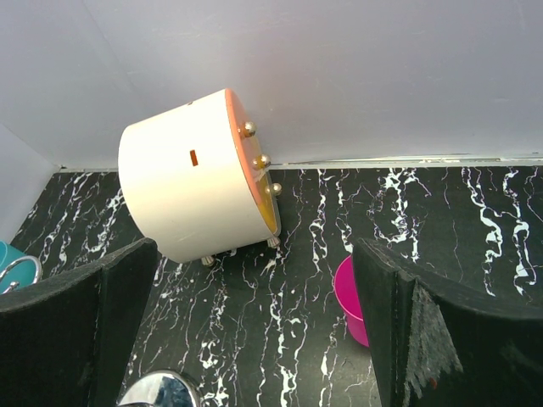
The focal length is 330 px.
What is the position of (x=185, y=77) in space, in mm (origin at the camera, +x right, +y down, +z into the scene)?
(-154, -229, 589)

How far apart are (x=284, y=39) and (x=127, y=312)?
0.486 m

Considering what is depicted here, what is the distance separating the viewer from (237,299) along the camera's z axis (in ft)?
1.857

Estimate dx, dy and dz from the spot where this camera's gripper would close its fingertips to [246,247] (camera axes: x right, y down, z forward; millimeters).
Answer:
(-39, 58, 468)

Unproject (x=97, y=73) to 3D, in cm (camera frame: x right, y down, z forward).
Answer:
(-32.3, -24.8, 61.4)

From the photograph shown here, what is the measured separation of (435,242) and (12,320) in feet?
1.861

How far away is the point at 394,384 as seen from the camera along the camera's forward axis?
0.102 metres

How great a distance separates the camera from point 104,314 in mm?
99

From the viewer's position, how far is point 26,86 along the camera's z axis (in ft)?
2.205

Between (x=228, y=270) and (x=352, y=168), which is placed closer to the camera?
(x=228, y=270)

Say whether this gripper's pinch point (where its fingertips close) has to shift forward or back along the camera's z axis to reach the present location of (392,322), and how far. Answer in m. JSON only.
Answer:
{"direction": "back", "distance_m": 0.045}

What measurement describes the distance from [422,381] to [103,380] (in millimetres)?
90

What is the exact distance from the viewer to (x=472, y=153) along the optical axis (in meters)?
0.604

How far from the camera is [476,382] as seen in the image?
2.66 inches

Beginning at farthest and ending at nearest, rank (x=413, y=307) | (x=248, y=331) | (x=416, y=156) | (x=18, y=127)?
(x=18, y=127)
(x=416, y=156)
(x=248, y=331)
(x=413, y=307)

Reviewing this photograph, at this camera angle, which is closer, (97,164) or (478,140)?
(478,140)

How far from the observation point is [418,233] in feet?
1.806

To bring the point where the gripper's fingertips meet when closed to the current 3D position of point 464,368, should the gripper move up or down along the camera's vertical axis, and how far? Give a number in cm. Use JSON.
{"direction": "down", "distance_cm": 1.7}

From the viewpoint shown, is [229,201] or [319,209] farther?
[319,209]

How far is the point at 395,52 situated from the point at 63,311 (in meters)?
0.532

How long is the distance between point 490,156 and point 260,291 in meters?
0.475

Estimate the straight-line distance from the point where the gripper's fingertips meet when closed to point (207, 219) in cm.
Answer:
31.1

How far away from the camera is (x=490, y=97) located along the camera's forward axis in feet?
1.697

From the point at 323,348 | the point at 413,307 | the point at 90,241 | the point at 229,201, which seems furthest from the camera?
the point at 90,241

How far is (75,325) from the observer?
0.084m

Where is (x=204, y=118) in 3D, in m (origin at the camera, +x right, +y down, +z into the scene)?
(-0.091, -0.118, 0.445)

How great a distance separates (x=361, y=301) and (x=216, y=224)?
1.117 feet
